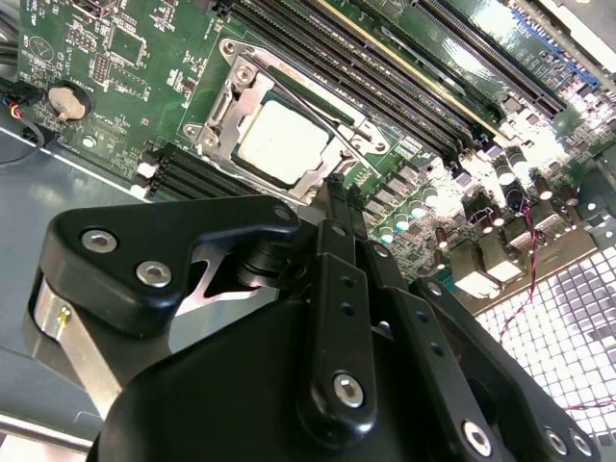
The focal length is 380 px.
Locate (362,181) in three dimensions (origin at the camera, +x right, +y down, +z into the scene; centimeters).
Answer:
(3.4, -2.9, 23.0)

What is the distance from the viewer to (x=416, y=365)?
0.077 meters

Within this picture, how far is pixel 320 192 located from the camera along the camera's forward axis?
153 millimetres

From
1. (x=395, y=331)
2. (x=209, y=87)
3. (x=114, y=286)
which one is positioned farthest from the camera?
(x=209, y=87)

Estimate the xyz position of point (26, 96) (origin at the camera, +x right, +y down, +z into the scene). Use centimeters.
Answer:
(-15.4, -7.3, 20.8)

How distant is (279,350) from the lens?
0.240 feet

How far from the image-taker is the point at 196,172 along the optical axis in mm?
239

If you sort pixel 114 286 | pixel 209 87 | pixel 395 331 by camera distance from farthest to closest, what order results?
pixel 209 87 → pixel 395 331 → pixel 114 286

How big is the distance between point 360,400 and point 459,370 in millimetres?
29

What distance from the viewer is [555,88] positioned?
7.04 inches

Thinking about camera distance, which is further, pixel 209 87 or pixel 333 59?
pixel 209 87

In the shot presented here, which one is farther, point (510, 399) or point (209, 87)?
point (209, 87)

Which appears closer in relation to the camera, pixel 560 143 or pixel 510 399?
pixel 510 399

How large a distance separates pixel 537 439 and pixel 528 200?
0.167 m

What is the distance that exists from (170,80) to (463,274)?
205 millimetres

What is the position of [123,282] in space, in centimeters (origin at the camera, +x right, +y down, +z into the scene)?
(-3.3, 1.0, 6.8)

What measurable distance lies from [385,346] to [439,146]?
0.475ft

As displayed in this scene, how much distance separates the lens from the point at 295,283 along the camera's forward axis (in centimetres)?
10.7

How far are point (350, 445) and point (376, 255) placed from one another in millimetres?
67

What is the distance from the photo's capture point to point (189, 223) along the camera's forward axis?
3.56 inches

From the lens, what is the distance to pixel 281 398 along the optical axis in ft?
0.209

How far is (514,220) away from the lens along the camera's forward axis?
0.234 meters

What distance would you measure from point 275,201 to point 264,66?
0.101 metres
